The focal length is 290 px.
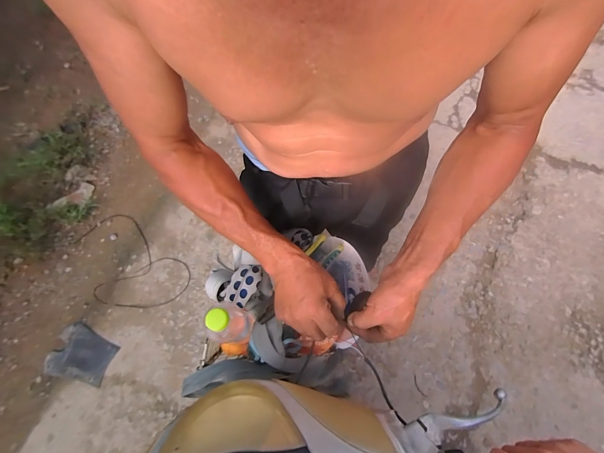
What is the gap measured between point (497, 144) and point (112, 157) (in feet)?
6.410

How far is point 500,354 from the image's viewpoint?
3.938 ft

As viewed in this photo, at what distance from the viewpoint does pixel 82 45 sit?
0.257 meters

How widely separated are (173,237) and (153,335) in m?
0.494

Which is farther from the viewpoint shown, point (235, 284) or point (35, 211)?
point (35, 211)

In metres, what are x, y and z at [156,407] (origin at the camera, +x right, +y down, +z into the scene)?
(-0.615, 0.766, 1.214)

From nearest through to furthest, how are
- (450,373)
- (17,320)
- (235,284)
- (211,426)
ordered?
(211,426)
(235,284)
(450,373)
(17,320)

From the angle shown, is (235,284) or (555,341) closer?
(235,284)

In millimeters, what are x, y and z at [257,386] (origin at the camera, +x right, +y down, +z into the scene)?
(-54, 191, 343)

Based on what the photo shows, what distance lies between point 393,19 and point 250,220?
28.3 centimetres

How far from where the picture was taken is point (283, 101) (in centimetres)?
26.8

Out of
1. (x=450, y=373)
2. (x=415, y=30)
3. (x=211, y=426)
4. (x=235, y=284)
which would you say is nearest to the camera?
(x=415, y=30)

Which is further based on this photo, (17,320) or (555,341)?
(17,320)

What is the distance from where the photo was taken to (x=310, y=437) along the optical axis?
0.921 ft

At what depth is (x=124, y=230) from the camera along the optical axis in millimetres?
1565

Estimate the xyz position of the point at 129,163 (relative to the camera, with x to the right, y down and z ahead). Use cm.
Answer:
(-103.7, -38.1, 172.7)

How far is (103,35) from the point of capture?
0.772 ft

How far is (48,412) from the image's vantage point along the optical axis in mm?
1219

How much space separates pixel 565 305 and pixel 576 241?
0.324 m

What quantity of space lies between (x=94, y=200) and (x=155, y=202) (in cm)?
33.1

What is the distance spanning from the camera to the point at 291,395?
0.323m

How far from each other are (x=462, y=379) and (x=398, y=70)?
4.376 ft

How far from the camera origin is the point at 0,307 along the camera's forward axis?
140.9 cm
